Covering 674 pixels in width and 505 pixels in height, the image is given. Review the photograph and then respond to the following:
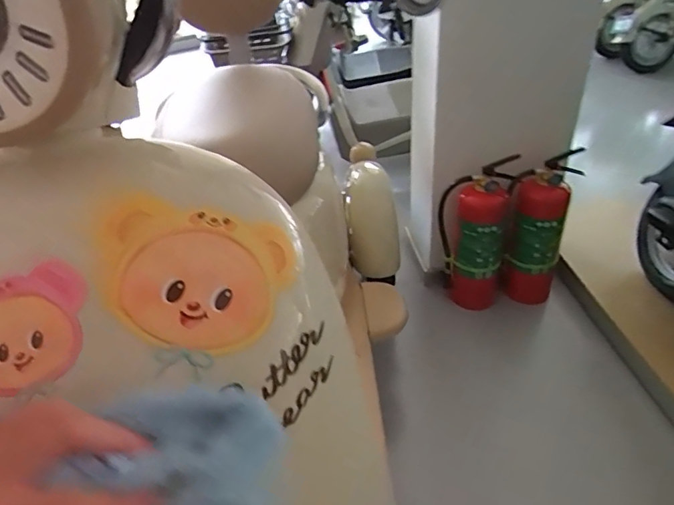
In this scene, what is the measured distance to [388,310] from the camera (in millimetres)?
1043

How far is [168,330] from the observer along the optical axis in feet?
0.926

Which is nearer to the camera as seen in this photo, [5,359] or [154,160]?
[5,359]

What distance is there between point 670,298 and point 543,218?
414mm

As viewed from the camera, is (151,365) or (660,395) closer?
(151,365)

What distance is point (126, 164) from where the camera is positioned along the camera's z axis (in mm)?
328

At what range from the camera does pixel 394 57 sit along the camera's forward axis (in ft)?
6.848

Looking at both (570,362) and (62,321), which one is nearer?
(62,321)

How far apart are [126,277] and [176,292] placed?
3.0 centimetres

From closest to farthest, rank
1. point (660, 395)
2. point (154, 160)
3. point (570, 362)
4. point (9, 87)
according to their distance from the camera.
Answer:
point (9, 87)
point (154, 160)
point (660, 395)
point (570, 362)

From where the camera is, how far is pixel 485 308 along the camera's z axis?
1.350 metres

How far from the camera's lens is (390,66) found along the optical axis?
2.119m

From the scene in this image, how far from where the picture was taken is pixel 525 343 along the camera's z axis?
1.306 metres

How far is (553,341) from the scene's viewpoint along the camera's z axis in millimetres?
1283

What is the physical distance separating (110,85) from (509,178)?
100.5 centimetres

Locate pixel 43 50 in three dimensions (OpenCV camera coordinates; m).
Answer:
(-0.152, -0.105, 0.241)

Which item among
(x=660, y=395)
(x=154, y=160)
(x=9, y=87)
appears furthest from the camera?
(x=660, y=395)

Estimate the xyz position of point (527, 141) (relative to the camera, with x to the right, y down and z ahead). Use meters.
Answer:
(0.520, -0.305, 1.277)

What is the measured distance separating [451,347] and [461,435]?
270 millimetres

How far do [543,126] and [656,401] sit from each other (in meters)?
0.742

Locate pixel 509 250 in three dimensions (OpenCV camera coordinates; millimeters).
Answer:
(463, -4, 1255)

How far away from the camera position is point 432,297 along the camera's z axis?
4.580 feet

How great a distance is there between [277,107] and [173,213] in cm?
89.8
